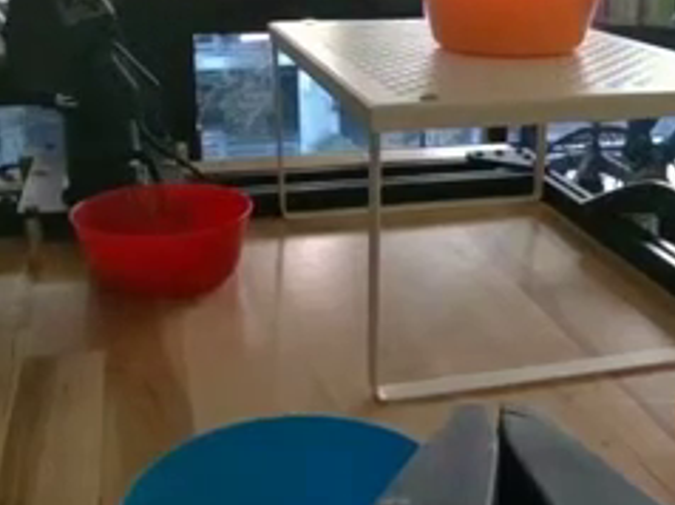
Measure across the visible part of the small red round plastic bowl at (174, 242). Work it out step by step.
True size ≈ 10.3 cm
Opposite edges: (80, 241), (242, 241)
Apparent size = 242 − 80 = 162 px
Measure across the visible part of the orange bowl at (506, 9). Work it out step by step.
True size ≈ 9.8 cm
Opposite edges: (426, 11), (594, 11)
Apparent size = 594 − 426 = 168 px
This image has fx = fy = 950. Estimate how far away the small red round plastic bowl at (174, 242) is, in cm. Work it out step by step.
Distance = focal length × true size / apparent size = 950 × 10.3 / 162 = 60.4 cm
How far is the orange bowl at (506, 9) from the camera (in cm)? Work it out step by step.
Distance = focal length × true size / apparent size = 950 × 9.8 / 168 = 55.4 cm
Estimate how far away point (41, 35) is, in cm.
65.1
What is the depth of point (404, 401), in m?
0.485
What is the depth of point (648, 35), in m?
2.460
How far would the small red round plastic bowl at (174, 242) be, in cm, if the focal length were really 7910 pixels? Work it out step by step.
Distance = focal length × true size / apparent size = 7910 × 10.3 / 162 = 502.9 cm
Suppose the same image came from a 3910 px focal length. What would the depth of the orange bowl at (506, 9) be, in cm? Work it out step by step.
Distance = focal length × true size / apparent size = 3910 × 9.8 / 168 = 228.1 cm
